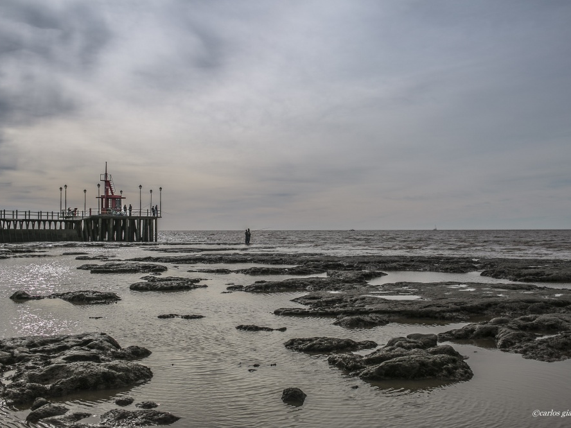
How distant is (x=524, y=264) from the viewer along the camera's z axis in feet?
97.8

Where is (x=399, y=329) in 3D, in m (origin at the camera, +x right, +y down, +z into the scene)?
(2.83, 2.87, 11.49)

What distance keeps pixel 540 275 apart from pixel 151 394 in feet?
71.0

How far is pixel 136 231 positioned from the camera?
3072 inches

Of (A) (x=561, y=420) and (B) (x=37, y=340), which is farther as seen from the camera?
(B) (x=37, y=340)

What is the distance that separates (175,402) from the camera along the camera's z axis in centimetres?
658

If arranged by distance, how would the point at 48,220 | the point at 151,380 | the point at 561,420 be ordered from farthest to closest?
the point at 48,220 > the point at 151,380 > the point at 561,420

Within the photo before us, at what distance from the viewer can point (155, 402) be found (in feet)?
21.5

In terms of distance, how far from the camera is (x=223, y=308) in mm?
14411

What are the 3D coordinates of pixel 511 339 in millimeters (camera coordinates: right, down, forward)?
(4734, 2640, 9738)

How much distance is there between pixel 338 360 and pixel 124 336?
17.1 ft

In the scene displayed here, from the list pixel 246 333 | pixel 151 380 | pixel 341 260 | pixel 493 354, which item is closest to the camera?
pixel 151 380

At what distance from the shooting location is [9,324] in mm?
11770

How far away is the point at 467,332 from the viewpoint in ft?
34.6

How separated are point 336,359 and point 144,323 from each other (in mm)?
5927

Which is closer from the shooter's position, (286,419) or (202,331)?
(286,419)

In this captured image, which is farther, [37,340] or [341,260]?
[341,260]

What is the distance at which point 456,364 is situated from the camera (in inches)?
312

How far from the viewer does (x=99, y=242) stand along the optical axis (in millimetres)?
70801

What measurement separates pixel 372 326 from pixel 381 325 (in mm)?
265

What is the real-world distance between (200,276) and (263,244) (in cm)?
4617

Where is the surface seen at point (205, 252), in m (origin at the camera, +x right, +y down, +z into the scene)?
(-8.09, 3.90, 46.52)

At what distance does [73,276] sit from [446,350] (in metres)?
20.2
